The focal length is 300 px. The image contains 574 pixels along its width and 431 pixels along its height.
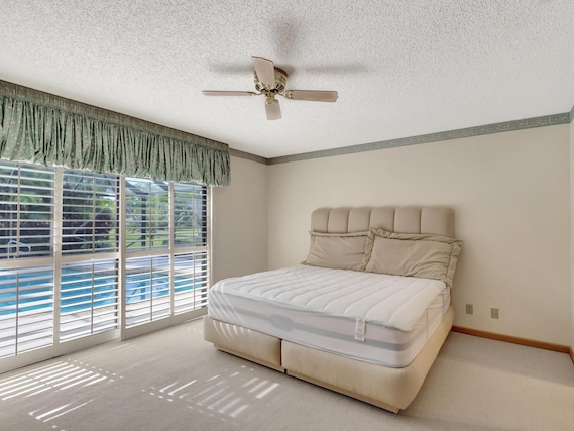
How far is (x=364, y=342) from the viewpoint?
204 centimetres

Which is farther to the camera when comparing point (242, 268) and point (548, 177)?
point (242, 268)

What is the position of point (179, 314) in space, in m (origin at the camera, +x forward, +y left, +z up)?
(3.86, 1.37, -1.26)

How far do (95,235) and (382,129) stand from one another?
3368mm

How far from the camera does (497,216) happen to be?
324 centimetres

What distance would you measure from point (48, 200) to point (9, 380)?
1.50m

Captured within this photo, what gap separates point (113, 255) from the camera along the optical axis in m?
3.26

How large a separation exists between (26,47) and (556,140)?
4516 mm

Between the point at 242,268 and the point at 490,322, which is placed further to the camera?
the point at 242,268

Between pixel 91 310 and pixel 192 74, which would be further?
pixel 91 310

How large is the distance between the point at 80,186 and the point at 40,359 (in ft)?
5.33

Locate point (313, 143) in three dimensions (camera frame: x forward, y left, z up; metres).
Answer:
(4.26, -0.38, 1.02)

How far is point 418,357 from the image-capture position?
2.08 m

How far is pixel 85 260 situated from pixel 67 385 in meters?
1.11

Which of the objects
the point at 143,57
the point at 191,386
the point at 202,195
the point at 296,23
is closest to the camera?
the point at 296,23

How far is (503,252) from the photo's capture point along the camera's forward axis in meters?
3.21

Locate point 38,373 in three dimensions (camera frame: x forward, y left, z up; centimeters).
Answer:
(258, 209, -133)

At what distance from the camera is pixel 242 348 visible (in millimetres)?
2726

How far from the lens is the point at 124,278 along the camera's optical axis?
10.8 feet

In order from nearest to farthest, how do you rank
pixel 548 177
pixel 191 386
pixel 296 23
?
1. pixel 296 23
2. pixel 191 386
3. pixel 548 177

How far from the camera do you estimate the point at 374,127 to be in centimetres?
349

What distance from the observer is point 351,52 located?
1.94 metres

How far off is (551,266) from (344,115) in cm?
260
